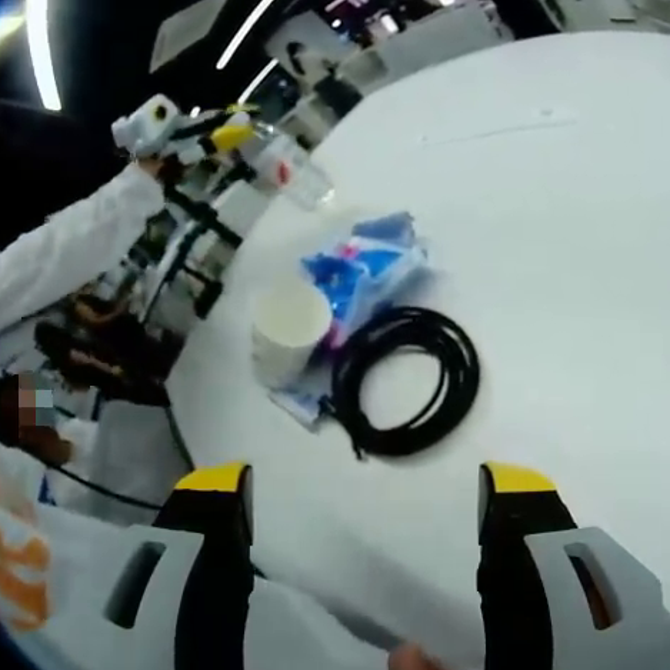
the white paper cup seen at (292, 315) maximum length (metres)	0.09
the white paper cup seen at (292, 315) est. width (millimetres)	55
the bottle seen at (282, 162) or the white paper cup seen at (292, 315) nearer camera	white paper cup
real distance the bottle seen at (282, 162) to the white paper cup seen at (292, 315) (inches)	9
